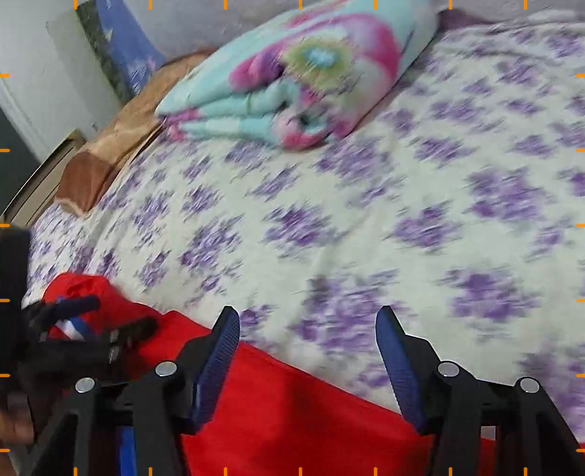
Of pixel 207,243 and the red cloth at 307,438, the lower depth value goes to the red cloth at 307,438.
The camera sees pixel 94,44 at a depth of 1028 mm.
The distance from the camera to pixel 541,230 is 164 mm.
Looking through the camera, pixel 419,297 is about 179 mm away.
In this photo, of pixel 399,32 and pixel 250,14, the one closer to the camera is pixel 399,32.
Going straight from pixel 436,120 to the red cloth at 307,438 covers 337 mm.
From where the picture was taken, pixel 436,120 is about 295 mm away.
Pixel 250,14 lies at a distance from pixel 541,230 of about 813 mm.
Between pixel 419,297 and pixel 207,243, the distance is 202 mm.
